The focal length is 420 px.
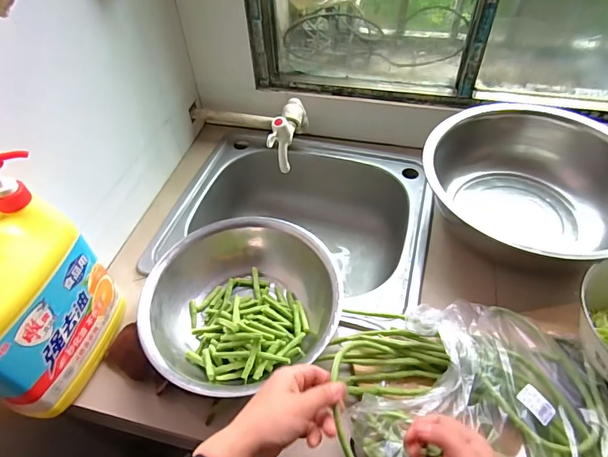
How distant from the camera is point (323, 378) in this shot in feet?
1.41

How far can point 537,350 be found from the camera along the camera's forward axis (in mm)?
521

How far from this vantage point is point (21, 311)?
16.41 inches

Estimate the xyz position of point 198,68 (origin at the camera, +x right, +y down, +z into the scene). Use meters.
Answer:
(-0.214, -0.322, 0.842)

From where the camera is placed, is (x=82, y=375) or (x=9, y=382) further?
(x=82, y=375)

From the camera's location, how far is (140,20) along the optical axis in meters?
0.65

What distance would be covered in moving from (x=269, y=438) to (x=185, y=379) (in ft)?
0.56

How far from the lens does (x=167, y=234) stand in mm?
720

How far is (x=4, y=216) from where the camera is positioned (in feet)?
1.40

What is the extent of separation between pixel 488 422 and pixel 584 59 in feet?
2.57

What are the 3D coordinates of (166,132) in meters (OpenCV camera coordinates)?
(-0.256, -0.179, 0.777)

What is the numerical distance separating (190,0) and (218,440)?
0.73 meters

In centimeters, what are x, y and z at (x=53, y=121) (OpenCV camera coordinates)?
(-31.4, -13.4, 52.2)

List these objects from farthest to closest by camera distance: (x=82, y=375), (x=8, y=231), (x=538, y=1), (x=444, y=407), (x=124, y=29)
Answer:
(x=538, y=1) → (x=124, y=29) → (x=82, y=375) → (x=444, y=407) → (x=8, y=231)

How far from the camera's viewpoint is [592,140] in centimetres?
66.5

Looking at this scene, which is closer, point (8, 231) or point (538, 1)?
point (8, 231)

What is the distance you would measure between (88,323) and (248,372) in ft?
0.69

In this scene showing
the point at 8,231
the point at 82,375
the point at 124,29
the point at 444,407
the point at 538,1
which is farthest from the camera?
the point at 538,1

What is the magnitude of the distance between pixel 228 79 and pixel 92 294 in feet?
1.83

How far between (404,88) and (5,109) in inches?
25.01

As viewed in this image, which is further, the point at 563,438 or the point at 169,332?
the point at 169,332

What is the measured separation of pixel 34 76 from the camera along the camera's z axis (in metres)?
0.47

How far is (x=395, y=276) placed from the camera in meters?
0.65
